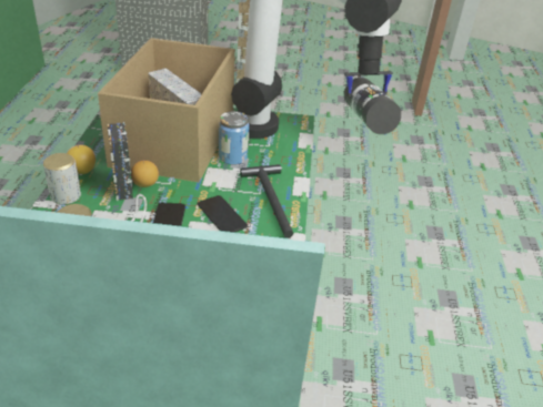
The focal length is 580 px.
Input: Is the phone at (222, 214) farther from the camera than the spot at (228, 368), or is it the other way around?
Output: The phone at (222, 214)
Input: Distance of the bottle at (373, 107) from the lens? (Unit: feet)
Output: 4.7 feet
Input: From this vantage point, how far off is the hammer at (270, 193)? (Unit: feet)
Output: 4.9 feet
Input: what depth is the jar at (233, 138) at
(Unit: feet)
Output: 5.1 feet
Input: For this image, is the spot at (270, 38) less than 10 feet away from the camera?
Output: Yep
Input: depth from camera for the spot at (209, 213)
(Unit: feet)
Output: 4.7 feet
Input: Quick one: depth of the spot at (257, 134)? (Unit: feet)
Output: 5.7 feet
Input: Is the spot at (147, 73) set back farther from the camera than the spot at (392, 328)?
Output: Nope
